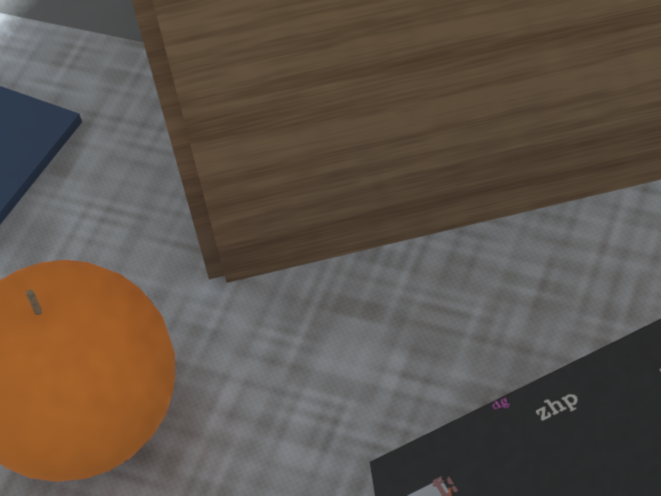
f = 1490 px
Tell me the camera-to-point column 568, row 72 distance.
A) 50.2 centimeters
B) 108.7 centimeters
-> A) 50.2 centimeters
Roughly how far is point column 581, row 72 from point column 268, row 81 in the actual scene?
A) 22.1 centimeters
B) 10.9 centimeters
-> B) 10.9 centimeters
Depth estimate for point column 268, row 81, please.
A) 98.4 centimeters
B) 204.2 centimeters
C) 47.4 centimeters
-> C) 47.4 centimeters
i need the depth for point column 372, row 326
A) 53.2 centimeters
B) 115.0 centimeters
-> A) 53.2 centimeters
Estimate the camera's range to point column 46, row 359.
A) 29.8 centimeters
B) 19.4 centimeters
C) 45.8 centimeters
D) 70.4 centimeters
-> C) 45.8 centimeters
